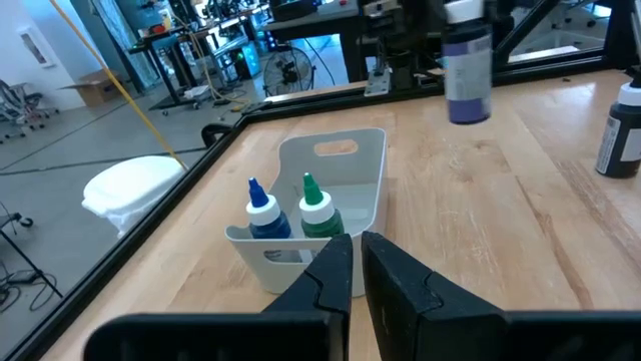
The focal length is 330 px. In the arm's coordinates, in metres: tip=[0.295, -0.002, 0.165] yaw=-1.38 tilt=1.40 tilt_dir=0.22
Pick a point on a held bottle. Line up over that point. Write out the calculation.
Held bottle: at (466, 69)
Going straight down, the gripper lands: below the picture
Error right in the picture ≈ 0.106 m
Error up in the picture ≈ 0.184 m
Picture right, in the arm's axes = (cos(yaw), sin(yaw)) = (cos(-1.38), sin(-1.38)) = (0.190, -0.982)
Picture up, in the arm's axes = (-sin(yaw), cos(yaw)) = (0.982, 0.190)
Move = error right * picture right + error up * picture up = 0.106 * (0.190, -0.982) + 0.184 * (0.982, 0.190) = (0.201, -0.069) m
Goal = tip + move = (0.295, -0.002) + (0.201, -0.069) = (0.496, -0.071) m
Distance to move = sqrt(0.201^2 + (-0.069)^2) = 0.213 m
Lined up already (within 0.02 m)? 0.213 >= 0.02, so no
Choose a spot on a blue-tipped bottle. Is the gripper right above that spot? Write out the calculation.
Blue-tipped bottle: at (264, 215)
Going straight down, the gripper lands: below the picture
Error right in the picture ≈ -0.077 m
Error up in the picture ≈ 0.142 m
Picture right, in the arm's axes = (cos(yaw), sin(yaw)) = (cos(-1.38), sin(-1.38)) = (0.190, -0.982)
Picture up, in the arm's axes = (-sin(yaw), cos(yaw)) = (0.982, 0.190)
Move = error right * picture right + error up * picture up = -0.077 * (0.190, -0.982) + 0.142 * (0.982, 0.190) = (0.125, 0.103) m
Goal = tip + move = (0.295, -0.002) + (0.125, 0.103) = (0.420, 0.101) m
Distance to move = sqrt(0.125^2 + 0.103^2) = 0.162 m
Lined up (within 0.02 m)? 0.162 >= 0.02, so no
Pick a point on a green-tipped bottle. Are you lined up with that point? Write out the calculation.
Green-tipped bottle: at (317, 210)
Going straight down, the gripper lands: below the picture
Error right in the picture ≈ -0.030 m
Error up in the picture ≈ 0.131 m
Picture right, in the arm's axes = (cos(yaw), sin(yaw)) = (cos(-1.38), sin(-1.38)) = (0.190, -0.982)
Picture up, in the arm's axes = (-sin(yaw), cos(yaw)) = (0.982, 0.190)
Move = error right * picture right + error up * picture up = -0.030 * (0.190, -0.982) + 0.131 * (0.982, 0.190) = (0.123, 0.054) m
Goal = tip + move = (0.295, -0.002) + (0.123, 0.054) = (0.418, 0.052) m
Distance to move = sqrt(0.123^2 + 0.054^2) = 0.134 m
Lined up (within 0.02 m)? 0.134 >= 0.02, so no
